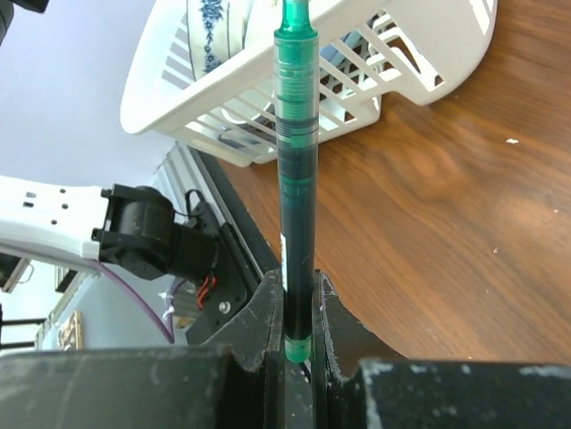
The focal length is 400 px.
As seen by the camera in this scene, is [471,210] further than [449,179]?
No

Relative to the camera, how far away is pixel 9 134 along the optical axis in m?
0.603

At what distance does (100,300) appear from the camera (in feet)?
2.389

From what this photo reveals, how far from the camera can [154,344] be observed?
21.83 inches

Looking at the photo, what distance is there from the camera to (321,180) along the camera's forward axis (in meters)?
0.437

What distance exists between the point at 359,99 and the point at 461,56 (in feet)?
0.288

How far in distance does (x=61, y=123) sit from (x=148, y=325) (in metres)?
0.336

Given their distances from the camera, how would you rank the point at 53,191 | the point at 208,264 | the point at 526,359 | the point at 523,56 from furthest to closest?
the point at 208,264
the point at 53,191
the point at 523,56
the point at 526,359

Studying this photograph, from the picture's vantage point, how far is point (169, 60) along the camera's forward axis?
0.531 metres

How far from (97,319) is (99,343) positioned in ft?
0.174

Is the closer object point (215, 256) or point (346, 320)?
point (346, 320)

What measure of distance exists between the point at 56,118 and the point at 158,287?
29.9cm

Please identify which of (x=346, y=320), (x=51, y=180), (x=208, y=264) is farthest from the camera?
(x=51, y=180)

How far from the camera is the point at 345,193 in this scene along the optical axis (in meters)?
0.405

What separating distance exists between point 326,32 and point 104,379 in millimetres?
274

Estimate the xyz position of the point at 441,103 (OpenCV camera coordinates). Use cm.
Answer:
(14.3, -10.1, 36.0)

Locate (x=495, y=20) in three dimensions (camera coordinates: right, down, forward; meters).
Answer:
(0.187, -0.172, 0.351)

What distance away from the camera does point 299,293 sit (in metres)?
0.118

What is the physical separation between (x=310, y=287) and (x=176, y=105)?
29.1 cm

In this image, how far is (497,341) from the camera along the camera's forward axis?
25.9 cm

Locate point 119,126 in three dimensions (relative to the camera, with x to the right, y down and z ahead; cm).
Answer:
(-27.1, -14.4, 66.8)

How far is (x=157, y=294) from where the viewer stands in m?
0.601

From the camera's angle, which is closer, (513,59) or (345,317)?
(345,317)
